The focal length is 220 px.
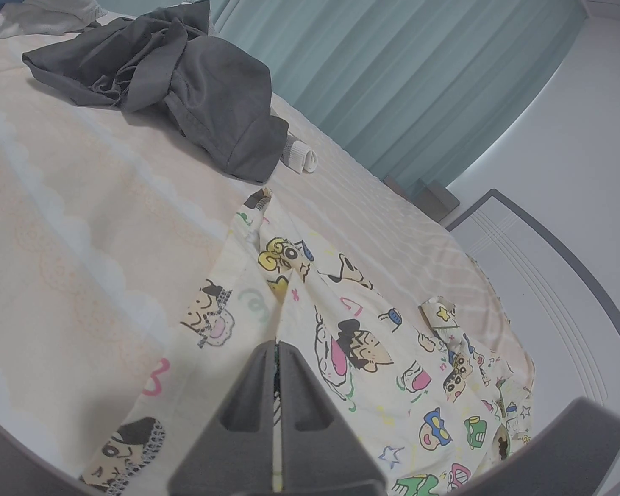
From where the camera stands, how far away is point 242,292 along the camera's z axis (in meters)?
0.13

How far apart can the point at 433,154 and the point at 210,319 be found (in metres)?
1.61

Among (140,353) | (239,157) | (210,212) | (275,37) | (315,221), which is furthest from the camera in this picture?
(275,37)

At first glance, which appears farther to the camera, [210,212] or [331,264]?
[331,264]

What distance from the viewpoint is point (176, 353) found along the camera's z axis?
0.274 ft

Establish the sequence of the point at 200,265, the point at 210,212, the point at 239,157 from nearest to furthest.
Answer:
the point at 200,265, the point at 210,212, the point at 239,157

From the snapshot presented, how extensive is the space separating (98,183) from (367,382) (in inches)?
8.62

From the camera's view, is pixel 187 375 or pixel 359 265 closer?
pixel 187 375

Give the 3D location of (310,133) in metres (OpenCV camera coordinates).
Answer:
(0.011, -0.392, 0.698)

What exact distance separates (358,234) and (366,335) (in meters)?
0.21

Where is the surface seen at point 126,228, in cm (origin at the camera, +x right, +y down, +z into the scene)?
(-10.4, -1.0, 9.9)

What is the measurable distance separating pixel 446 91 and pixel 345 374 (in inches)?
61.46

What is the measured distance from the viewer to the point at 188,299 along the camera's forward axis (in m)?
0.10

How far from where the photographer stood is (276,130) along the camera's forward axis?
25.1 cm

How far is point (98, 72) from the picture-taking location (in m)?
0.12

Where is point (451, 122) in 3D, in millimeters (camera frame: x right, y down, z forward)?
(920, -760, 1150)

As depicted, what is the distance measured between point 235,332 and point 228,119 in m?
0.19

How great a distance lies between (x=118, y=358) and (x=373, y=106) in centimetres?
142.3

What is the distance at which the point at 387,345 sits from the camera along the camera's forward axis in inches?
6.72

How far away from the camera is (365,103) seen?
1.10 meters

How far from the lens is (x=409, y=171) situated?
139.0cm

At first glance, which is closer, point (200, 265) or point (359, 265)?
point (200, 265)

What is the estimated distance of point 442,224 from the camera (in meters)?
1.26
